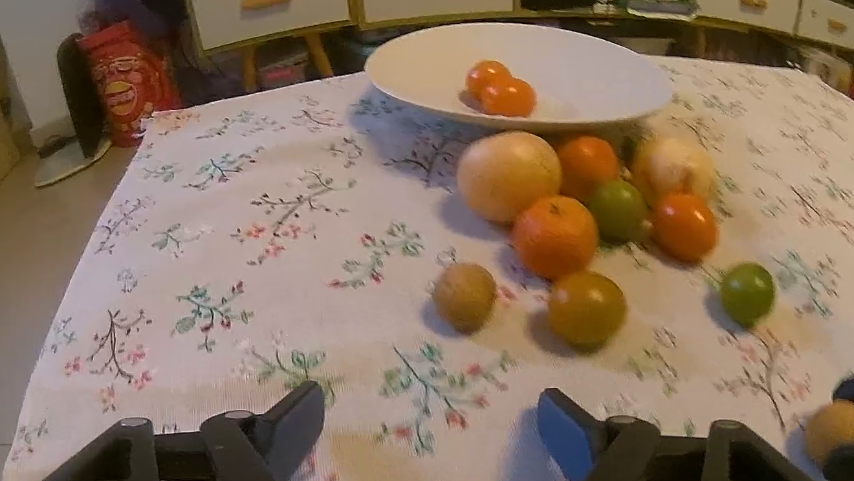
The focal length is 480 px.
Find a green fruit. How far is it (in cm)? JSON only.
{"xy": [748, 287], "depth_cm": 17.4}
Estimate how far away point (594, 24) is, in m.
1.064
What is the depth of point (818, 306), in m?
0.179
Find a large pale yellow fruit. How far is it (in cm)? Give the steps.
Pixel: (507, 171)
Endpoints: (464, 199), (550, 146)
Size in pixels = √((550 − 464)² + (199 − 146)²) = 101 px
Real size ≈ 4.8 cm
Depth = focal length × real size ÷ size in pixels = 480 × 4.8 ÷ 101 = 22.8 cm
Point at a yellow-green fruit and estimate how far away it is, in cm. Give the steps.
Pixel: (464, 290)
Endpoints: (450, 324), (479, 265)
Size in pixels = √((479 − 450)² + (324 − 265)²) = 66 px
Real size ≈ 2.5 cm
Depth = focal length × real size ÷ size in pixels = 480 × 2.5 ÷ 66 = 18.2 cm
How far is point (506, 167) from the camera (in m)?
0.210
